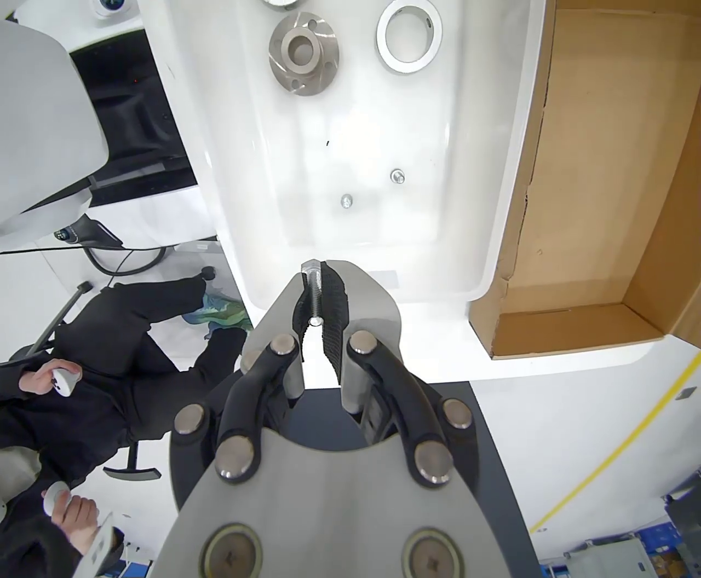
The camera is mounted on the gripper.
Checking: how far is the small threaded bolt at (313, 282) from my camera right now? 0.124 m
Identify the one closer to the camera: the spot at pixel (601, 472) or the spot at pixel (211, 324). The spot at pixel (211, 324)
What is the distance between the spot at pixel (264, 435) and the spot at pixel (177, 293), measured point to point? 0.946 m
